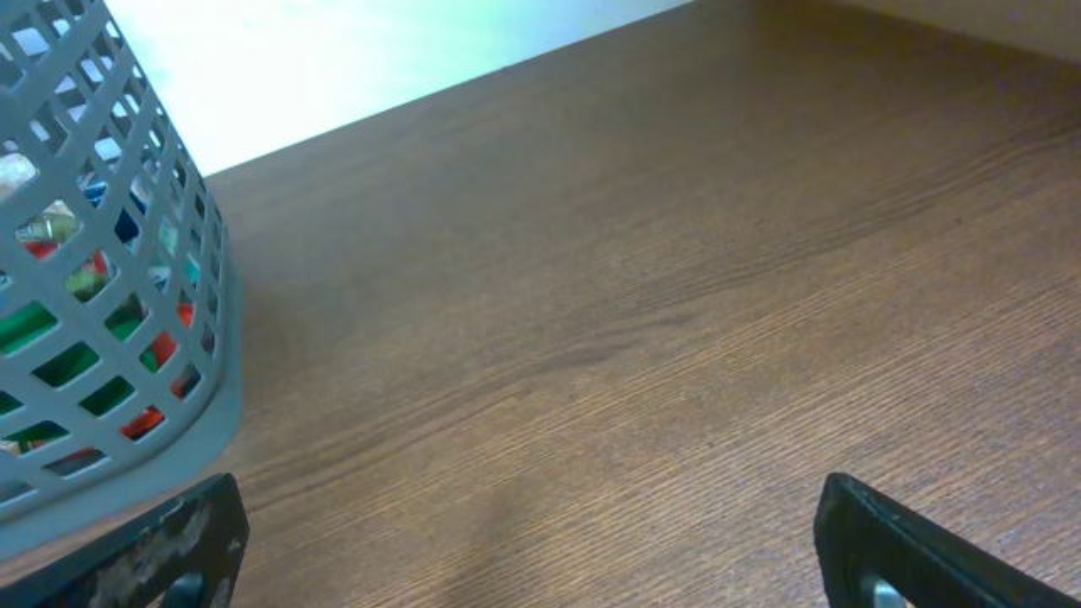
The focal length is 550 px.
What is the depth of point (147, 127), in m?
0.298
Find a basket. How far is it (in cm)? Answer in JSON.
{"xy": [119, 279], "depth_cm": 22.3}
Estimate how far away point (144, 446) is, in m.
0.260
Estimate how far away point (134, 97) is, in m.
0.299
